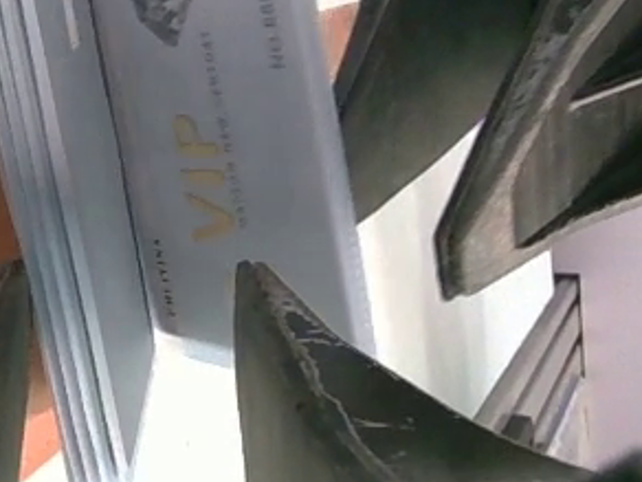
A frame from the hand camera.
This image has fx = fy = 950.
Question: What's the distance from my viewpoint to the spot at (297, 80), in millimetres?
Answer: about 156 millimetres

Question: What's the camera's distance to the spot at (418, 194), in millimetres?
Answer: about 417 millimetres

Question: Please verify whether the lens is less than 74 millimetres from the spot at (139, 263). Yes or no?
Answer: no

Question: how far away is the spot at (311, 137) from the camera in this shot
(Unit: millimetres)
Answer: about 159 millimetres

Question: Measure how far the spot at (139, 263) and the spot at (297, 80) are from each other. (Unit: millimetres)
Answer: about 49 millimetres

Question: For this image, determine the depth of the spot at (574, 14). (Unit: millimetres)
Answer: about 160 millimetres

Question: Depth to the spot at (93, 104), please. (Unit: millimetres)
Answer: about 158 millimetres

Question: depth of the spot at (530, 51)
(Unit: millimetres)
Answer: about 161 millimetres

